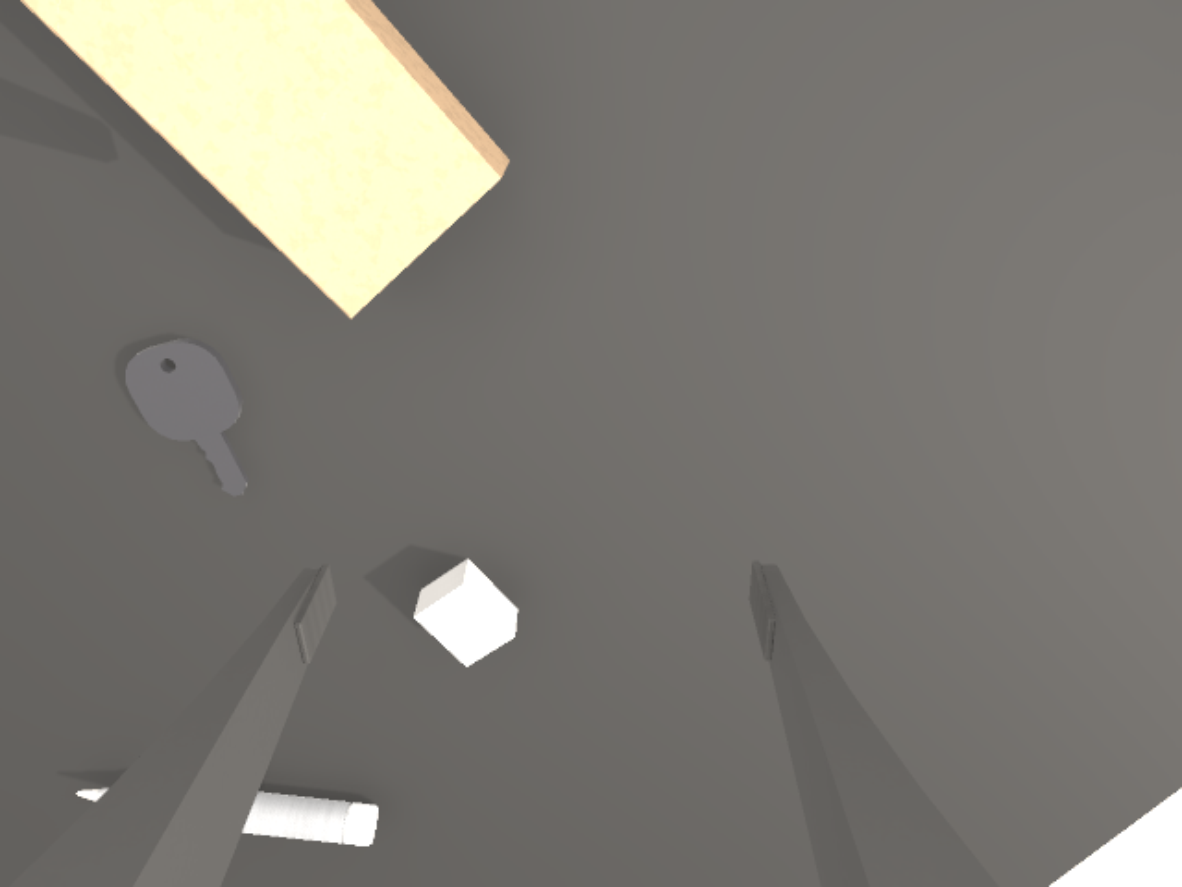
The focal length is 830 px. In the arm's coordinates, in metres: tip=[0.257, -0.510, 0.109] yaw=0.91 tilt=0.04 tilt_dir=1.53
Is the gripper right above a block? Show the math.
Block: at (466, 612)
Going straight down, the gripper lands at: (554, 352)
Error right in the picture: about -0.028 m
Error up in the picture: about -0.075 m
Picture right, in the arm's axes = (cos(yaw), sin(yaw)) = (cos(0.91), sin(0.91)) = (0.614, 0.790)
Picture up, in the arm's axes = (-sin(yaw), cos(yaw)) = (-0.790, 0.614)
Move = error right * picture right + error up * picture up = -0.028 * (0.614, 0.790) + (-0.075) * (-0.790, 0.614) = (0.042, -0.068) m
Target = tip + move = (0.257, -0.510) + (0.042, -0.068) = (0.299, -0.578) m
Length of the move = sqrt(0.042^2 + (-0.068)^2) = 0.080 m
Lined up (within 0.02 m)? 0.080 >= 0.02, so no
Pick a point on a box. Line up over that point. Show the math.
Box: at (296, 122)
Going straight down, the gripper lands at: (554, 352)
Error right in the picture: about -0.049 m
Error up in the picture: about 0.060 m
Picture right, in the arm's axes = (cos(yaw), sin(yaw)) = (cos(0.91), sin(0.91)) = (0.614, 0.790)
Picture up, in the arm's axes = (-sin(yaw), cos(yaw)) = (-0.790, 0.614)
Move = error right * picture right + error up * picture up = -0.049 * (0.614, 0.790) + 0.060 * (-0.790, 0.614) = (-0.077, -0.002) m
Target = tip + move = (0.257, -0.510) + (-0.077, -0.002) = (0.180, -0.512) m
Length of the move = sqrt((-0.077)^2 + (-0.002)^2) = 0.077 m
Lined up before the move (within 0.02 m)? 0.077 >= 0.02, so no
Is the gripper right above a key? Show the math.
Key: at (191, 401)
Going straight down, the gripper lands at: (554, 352)
Error right in the picture: about -0.097 m
Error up in the picture: about -0.011 m
Picture right, in the arm's axes = (cos(yaw), sin(yaw)) = (cos(0.91), sin(0.91)) = (0.614, 0.790)
Picture up, in the arm's axes = (-sin(yaw), cos(yaw)) = (-0.790, 0.614)
Move = error right * picture right + error up * picture up = -0.097 * (0.614, 0.790) + (-0.011) * (-0.790, 0.614) = (-0.051, -0.083) m
Target = tip + move = (0.257, -0.510) + (-0.051, -0.083) = (0.206, -0.593) m
Length of the move = sqrt((-0.051)^2 + (-0.083)^2) = 0.097 m
Lined up (within 0.02 m)? 0.097 >= 0.02, so no
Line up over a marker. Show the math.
Marker: at (303, 817)
Going straight down, the gripper lands at: (554, 352)
Error right in the picture: about -0.090 m
Error up in the picture: about -0.161 m
Picture right, in the arm's axes = (cos(yaw), sin(yaw)) = (cos(0.91), sin(0.91)) = (0.614, 0.790)
Picture up, in the arm's axes = (-sin(yaw), cos(yaw)) = (-0.790, 0.614)
Move = error right * picture right + error up * picture up = -0.090 * (0.614, 0.790) + (-0.161) * (-0.790, 0.614) = (0.072, -0.170) m
Target = tip + move = (0.257, -0.510) + (0.072, -0.170) = (0.329, -0.680) m
Length of the move = sqrt(0.072^2 + (-0.170)^2) = 0.185 m
Lined up before the move (within 0.02 m)? 0.185 >= 0.02, so no
